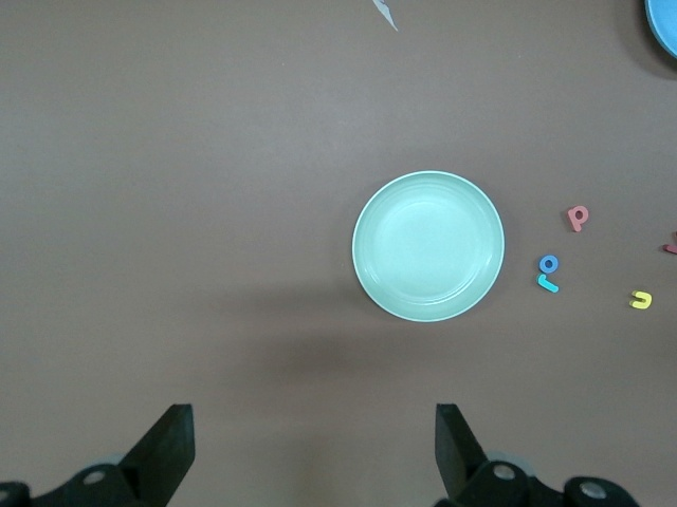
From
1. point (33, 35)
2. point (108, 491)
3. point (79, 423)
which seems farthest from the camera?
point (79, 423)

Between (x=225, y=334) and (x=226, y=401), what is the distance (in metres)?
0.101

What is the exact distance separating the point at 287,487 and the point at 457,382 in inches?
11.71

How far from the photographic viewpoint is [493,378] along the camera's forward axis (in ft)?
1.915

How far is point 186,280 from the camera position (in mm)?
560

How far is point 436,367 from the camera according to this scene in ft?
1.904

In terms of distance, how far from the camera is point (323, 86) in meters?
0.523

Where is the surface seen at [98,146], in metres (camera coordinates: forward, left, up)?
(0.532, 0.318, 0.147)

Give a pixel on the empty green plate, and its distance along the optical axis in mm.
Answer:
(430, 246), 551 mm

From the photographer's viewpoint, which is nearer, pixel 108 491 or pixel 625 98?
pixel 108 491

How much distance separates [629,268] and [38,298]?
32.24 inches

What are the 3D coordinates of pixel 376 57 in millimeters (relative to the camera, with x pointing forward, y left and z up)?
(518, -43, 255)

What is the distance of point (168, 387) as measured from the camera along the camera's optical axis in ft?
1.910

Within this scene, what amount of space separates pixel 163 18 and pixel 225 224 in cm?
26.7

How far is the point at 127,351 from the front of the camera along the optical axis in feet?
1.884

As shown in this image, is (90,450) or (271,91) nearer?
(271,91)

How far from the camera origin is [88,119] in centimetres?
52.7

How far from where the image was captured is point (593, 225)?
0.552m
